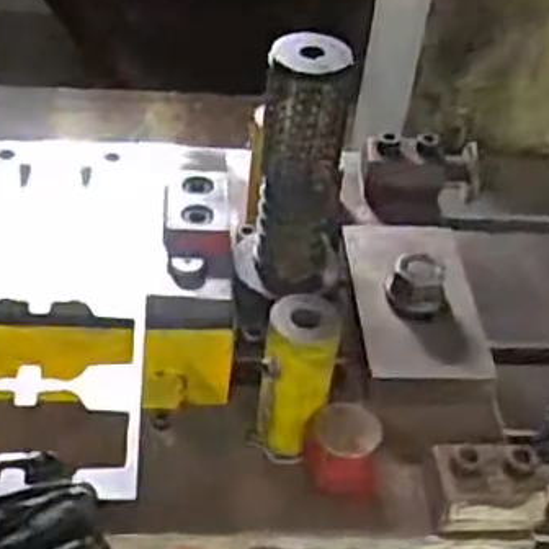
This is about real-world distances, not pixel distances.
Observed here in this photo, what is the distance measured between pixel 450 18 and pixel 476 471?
23.45 inches

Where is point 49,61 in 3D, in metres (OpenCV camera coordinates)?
(-0.535, -0.504, 2.384)

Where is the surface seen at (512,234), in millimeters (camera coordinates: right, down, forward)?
(233, -38, 1005)

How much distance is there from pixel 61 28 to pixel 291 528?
1.964 m

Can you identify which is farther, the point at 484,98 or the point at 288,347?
the point at 484,98

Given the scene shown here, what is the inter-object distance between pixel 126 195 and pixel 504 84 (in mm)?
561

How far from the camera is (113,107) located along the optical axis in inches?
59.20

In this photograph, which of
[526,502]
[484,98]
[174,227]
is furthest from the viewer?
[484,98]

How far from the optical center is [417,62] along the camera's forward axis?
41.77 inches

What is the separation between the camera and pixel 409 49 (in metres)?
1.072

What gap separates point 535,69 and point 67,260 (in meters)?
0.640

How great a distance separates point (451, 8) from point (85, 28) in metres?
1.478

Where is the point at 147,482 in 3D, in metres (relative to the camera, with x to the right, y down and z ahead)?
(-0.075, 0.123, 0.575)

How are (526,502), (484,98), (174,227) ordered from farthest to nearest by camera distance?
(484,98)
(174,227)
(526,502)

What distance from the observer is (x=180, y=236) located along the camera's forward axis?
1.983 feet

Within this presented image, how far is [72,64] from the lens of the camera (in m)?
2.387

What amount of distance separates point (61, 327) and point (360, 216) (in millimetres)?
308

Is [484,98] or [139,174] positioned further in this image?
[484,98]

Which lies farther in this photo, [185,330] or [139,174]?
[139,174]

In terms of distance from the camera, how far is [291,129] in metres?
0.563

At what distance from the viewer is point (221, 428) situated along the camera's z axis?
1.991ft

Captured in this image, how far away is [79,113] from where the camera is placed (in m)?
1.495

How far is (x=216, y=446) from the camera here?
597 millimetres
